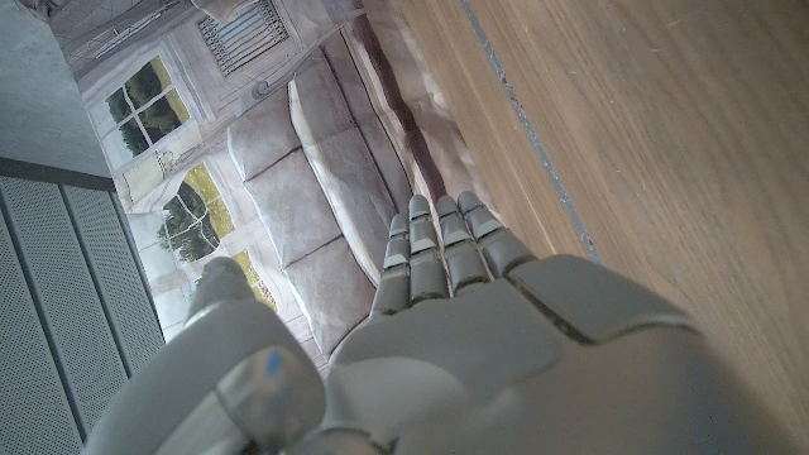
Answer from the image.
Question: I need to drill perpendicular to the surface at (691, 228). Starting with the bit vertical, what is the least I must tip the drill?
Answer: approx. 0 deg

